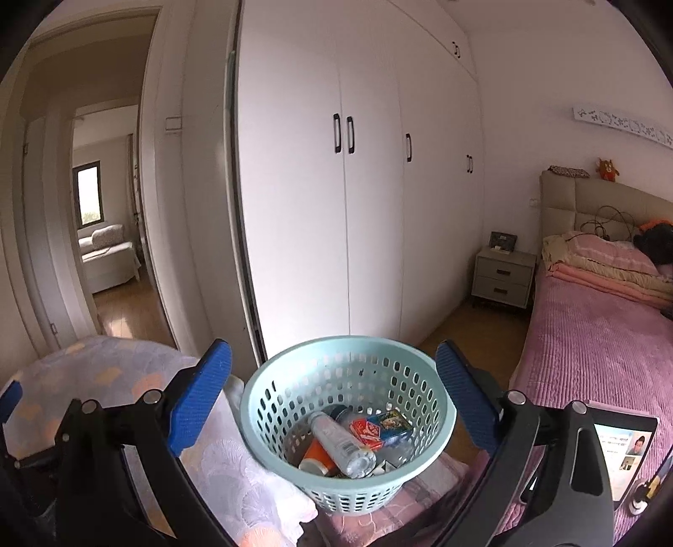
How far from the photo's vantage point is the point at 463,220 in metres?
1.585

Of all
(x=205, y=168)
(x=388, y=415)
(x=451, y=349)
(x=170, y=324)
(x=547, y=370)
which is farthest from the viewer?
(x=170, y=324)

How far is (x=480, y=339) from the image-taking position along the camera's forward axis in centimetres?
145.6

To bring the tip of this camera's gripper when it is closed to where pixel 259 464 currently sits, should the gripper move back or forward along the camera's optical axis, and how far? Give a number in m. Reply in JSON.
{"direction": "forward", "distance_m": 0.071}

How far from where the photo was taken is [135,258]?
9.241ft

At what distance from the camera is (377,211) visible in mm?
914

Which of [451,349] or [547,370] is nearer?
[451,349]

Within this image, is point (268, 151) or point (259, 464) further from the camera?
point (268, 151)

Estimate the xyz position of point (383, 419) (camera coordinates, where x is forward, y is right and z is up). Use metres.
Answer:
(0.367, 0.078, -0.237)

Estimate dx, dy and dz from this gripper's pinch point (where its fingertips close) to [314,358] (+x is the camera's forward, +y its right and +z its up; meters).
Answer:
(0.272, -0.035, -0.101)

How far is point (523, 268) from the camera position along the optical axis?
1506mm

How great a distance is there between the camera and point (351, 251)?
2.814 ft

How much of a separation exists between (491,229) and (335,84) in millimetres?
1877

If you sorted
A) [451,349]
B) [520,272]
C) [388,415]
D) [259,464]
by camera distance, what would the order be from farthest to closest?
1. [520,272]
2. [388,415]
3. [259,464]
4. [451,349]

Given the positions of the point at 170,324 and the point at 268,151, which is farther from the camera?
the point at 170,324

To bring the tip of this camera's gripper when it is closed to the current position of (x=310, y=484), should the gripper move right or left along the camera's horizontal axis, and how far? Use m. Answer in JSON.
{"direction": "left", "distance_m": 0.024}

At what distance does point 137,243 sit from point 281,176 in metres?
4.038

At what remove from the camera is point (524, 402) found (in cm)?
6.1

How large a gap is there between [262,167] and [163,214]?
24.73 inches

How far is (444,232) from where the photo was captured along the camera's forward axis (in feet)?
4.541

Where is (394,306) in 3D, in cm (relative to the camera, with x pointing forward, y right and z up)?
(114.8, 26.4, -14.9)

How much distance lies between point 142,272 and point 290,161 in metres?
3.647

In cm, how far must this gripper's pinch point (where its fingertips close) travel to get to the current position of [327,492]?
16.9

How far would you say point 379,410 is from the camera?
0.422m

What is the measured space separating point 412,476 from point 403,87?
48.51 inches

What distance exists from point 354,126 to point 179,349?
119.3 centimetres

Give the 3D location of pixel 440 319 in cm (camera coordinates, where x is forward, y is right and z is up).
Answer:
(164.3, 70.7, -31.1)
